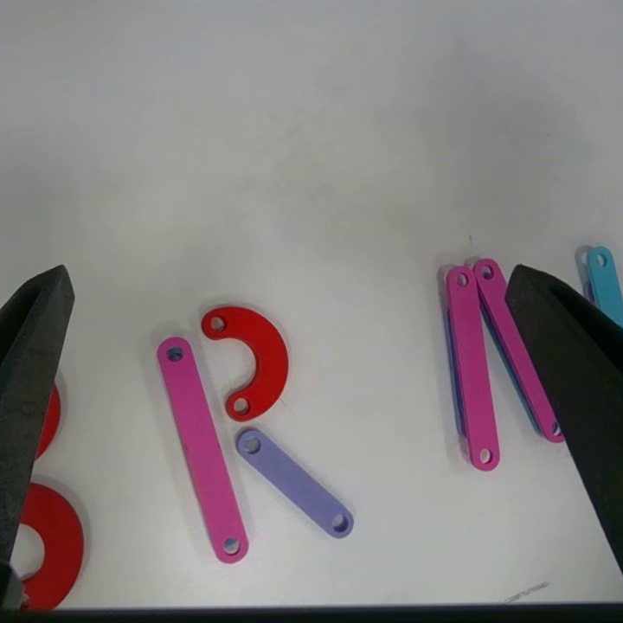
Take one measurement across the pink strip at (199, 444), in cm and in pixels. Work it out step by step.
Real size ≈ 13.1 cm
Edges: (169, 339), (234, 561)
Size in the image = √((234 − 169)² + (561 − 339)²) = 231 px
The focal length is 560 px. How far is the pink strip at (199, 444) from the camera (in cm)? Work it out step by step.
Depth = focal length × real size ÷ size in the image = 560 × 13.1 ÷ 231 = 31.8 cm
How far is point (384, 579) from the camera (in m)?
0.337
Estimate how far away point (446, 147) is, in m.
0.384
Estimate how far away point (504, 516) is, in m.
0.356
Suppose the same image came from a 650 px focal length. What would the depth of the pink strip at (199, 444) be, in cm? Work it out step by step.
Depth = focal length × real size ÷ size in the image = 650 × 13.1 ÷ 231 = 36.9 cm
